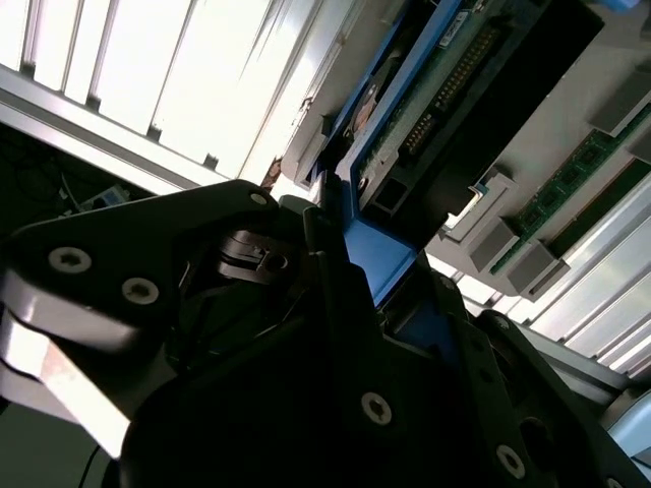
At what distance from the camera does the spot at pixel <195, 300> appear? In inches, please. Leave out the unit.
3.8

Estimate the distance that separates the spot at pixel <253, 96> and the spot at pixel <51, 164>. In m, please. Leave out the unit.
1.151

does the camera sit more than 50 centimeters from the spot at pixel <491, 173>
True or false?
false

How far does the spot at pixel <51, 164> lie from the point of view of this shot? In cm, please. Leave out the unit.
112.6

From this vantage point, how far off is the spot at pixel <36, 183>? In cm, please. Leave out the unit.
115.0

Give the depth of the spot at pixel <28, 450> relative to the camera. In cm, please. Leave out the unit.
115.1

